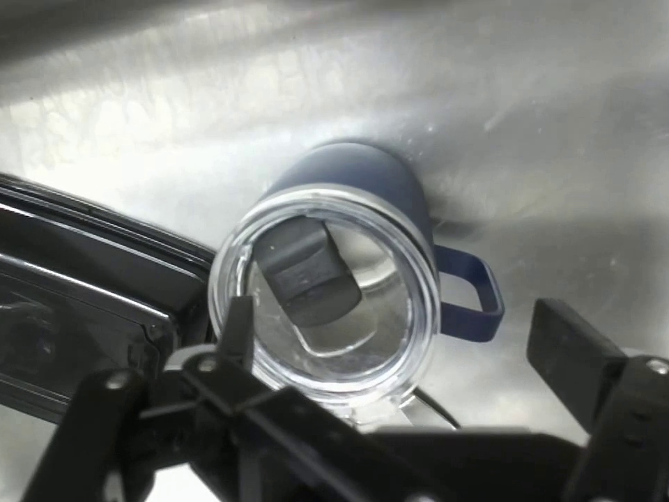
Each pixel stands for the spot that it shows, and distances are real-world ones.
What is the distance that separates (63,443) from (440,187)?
22.9cm

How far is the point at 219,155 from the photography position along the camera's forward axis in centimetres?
28.8

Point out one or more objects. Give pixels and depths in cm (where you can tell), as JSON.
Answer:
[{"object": "clear round lid", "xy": [328, 292]}, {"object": "black container", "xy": [50, 299], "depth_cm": 27.6}, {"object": "dark blue mug", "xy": [366, 167], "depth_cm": 22.8}]

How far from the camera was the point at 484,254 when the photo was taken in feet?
0.95

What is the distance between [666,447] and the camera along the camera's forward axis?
0.09 m

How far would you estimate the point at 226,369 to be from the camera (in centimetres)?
11.2

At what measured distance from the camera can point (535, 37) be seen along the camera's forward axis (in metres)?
0.25

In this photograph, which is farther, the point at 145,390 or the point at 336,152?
the point at 336,152

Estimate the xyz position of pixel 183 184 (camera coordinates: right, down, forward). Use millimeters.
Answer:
(-89, -39, 297)

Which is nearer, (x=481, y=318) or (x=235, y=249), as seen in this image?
(x=235, y=249)

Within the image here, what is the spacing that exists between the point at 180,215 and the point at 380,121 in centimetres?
13.1

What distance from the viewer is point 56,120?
29.2 cm

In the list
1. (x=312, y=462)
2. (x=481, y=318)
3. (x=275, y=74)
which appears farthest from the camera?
(x=275, y=74)

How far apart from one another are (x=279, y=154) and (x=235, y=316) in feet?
0.53

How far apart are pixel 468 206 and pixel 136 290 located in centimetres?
18.8

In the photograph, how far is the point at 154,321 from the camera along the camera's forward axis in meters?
0.28

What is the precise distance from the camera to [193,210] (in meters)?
0.30

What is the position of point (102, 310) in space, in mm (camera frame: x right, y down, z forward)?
(-129, 33, 275)
